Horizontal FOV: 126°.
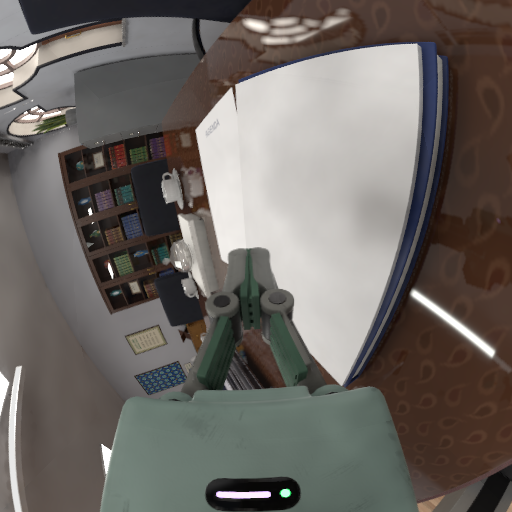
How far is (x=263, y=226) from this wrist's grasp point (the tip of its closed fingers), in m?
0.114

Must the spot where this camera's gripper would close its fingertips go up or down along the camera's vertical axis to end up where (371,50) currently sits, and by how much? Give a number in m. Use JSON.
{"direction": "up", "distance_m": 0.117}

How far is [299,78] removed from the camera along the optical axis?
0.125 m

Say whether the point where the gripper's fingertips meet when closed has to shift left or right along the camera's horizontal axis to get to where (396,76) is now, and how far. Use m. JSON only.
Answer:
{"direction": "right", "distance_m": 0.070}

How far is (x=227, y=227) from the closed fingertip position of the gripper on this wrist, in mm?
302

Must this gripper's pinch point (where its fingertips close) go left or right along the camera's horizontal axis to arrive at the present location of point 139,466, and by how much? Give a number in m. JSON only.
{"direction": "left", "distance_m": 0.023}

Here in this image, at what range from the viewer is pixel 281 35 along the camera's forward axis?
0.146 metres

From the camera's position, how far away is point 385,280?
12.2 centimetres

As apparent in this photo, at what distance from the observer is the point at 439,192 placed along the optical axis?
0.098 meters

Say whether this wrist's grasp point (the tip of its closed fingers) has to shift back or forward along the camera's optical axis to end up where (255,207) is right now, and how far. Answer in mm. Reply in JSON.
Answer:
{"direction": "forward", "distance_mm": 107}

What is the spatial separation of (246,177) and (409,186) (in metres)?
0.178

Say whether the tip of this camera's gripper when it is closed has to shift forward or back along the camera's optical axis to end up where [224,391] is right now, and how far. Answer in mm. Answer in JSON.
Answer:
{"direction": "back", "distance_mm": 79}

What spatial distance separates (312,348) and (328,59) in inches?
9.68

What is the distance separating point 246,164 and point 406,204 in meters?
0.174

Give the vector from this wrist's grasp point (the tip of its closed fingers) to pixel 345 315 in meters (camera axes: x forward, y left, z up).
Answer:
(0.028, -0.071, -0.033)

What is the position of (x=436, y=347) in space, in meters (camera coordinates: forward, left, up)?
(0.119, -0.125, -0.064)

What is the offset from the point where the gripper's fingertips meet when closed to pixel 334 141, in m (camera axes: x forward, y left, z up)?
(-0.012, -0.051, 0.082)

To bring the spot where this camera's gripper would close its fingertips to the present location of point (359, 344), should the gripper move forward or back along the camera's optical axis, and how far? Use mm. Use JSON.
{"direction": "forward", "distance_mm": 21}

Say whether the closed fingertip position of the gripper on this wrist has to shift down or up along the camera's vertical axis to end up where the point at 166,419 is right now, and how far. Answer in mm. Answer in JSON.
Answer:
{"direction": "down", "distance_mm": 27}

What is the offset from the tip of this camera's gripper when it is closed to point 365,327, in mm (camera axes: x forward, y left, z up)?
(11, -81, -38)
